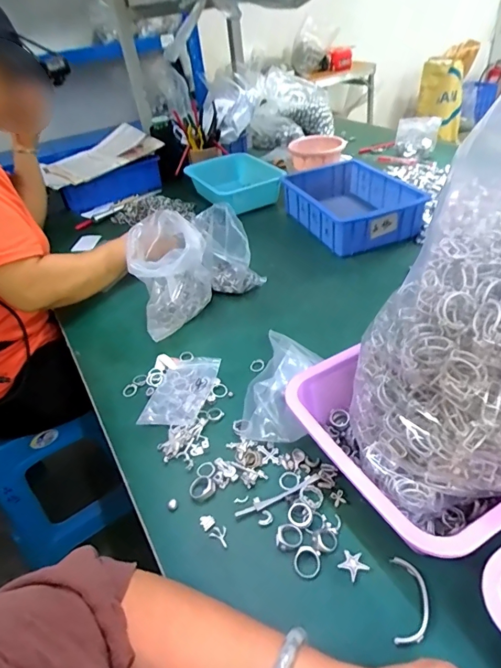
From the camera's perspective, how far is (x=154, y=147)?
113.0 cm

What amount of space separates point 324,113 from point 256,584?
1.400m

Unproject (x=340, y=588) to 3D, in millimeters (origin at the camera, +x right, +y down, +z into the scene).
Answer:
(79, 222, 359)

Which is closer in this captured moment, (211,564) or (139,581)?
(139,581)

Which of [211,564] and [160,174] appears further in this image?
[160,174]

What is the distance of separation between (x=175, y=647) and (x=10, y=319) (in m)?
0.641

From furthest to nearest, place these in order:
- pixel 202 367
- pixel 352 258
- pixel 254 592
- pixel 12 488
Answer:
pixel 12 488 → pixel 352 258 → pixel 202 367 → pixel 254 592

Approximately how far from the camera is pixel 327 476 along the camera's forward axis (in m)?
0.437

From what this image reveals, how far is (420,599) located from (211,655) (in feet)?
0.588

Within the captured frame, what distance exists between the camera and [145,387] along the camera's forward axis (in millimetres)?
573

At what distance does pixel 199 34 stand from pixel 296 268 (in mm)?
2095

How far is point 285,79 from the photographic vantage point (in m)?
1.426

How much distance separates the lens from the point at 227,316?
0.699 metres

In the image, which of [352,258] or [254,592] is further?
[352,258]

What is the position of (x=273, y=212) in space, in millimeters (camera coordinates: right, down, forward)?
(57, -302, 1028)

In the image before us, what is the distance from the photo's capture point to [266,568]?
1.250 feet

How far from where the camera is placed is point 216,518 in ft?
1.370

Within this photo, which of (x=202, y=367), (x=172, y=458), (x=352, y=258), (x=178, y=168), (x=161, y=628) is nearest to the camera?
(x=161, y=628)

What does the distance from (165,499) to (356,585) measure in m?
0.204

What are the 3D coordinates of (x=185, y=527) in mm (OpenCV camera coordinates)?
(-66, 195, 417)

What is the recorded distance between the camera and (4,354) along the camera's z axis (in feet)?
2.484

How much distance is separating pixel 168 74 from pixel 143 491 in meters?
2.584

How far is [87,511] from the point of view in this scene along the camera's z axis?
1014mm
